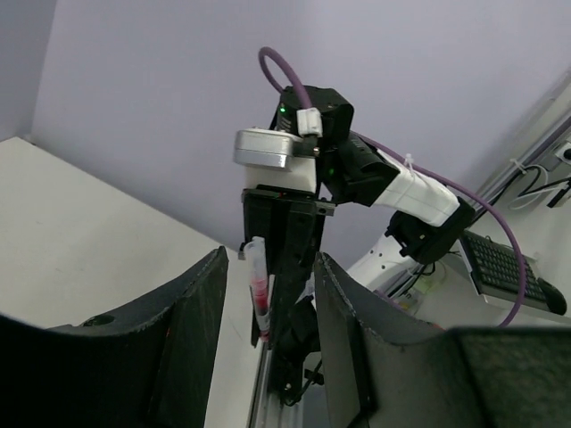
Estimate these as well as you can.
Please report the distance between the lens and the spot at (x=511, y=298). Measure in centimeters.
It's 74.2 cm away.
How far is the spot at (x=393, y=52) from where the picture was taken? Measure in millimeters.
Looks like 716 mm.
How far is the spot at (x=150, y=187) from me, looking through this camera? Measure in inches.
Roughly 35.4 in from the viewpoint.
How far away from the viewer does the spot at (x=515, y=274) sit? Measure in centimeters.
Estimated at 81.5 cm.
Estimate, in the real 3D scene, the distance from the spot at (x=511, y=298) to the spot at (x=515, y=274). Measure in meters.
That's roughly 0.099 m.
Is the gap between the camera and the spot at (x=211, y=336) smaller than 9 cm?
no
